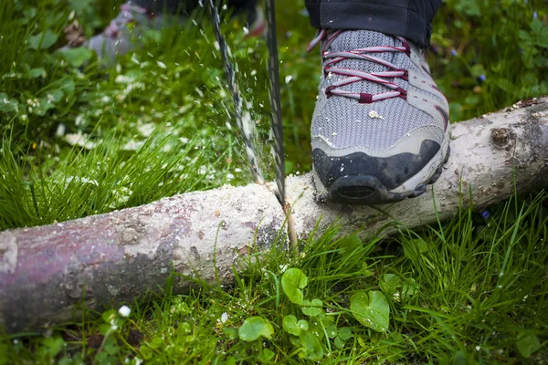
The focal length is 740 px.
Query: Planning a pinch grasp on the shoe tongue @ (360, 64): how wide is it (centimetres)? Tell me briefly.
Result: Best guess: 5.7 cm.
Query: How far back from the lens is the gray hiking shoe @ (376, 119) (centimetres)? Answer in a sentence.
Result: I'd estimate 61.5 cm.
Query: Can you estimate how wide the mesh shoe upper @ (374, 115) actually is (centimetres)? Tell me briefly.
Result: Just about 10.3 cm.
